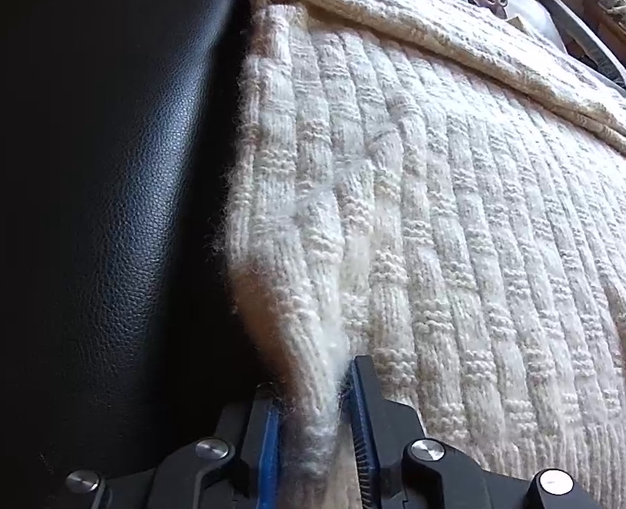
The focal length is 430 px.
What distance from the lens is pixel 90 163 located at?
0.160 metres

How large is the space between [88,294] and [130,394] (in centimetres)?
3.8

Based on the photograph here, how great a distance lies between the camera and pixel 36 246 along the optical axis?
0.133 m

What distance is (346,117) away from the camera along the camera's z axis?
18.3 cm

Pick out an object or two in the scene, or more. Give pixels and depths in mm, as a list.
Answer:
- cream knitted sweater (488, 213): 177 mm

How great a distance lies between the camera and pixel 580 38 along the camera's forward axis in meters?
0.741

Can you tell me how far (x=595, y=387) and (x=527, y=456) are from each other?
0.060 meters

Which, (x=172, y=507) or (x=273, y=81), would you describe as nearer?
(x=172, y=507)

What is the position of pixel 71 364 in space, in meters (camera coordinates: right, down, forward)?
(-0.077, 0.035, 0.116)

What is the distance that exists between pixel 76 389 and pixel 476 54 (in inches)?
11.14

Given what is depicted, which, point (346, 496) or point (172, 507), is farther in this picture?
point (346, 496)

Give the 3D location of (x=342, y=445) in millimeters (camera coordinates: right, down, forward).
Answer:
(8, 51, 105)

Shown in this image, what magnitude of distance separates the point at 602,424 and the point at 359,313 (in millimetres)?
121

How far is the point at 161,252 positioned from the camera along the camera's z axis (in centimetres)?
14.7

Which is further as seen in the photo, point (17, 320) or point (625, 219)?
point (625, 219)

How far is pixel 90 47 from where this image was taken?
20.5 centimetres

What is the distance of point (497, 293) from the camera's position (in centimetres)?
15.6

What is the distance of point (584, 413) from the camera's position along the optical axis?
0.459 ft
